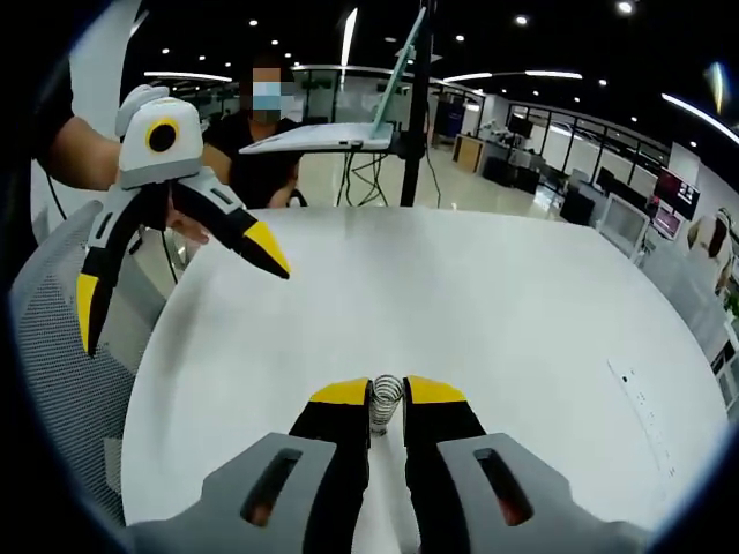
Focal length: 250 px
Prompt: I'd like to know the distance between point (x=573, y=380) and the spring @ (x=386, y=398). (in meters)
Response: 0.241 meters

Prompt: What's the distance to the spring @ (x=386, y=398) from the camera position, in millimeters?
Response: 116 millimeters

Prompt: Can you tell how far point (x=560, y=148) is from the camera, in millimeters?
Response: 4098 millimeters

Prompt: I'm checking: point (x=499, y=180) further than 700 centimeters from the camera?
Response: nope

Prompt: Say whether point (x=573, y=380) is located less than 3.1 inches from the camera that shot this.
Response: nope

